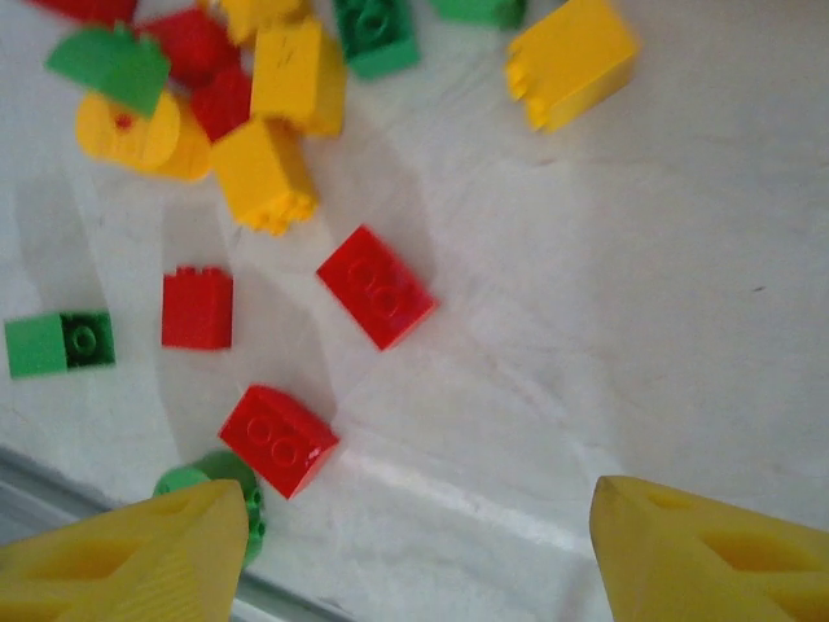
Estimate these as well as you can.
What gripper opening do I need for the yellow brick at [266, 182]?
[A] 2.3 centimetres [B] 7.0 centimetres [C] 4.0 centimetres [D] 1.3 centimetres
C
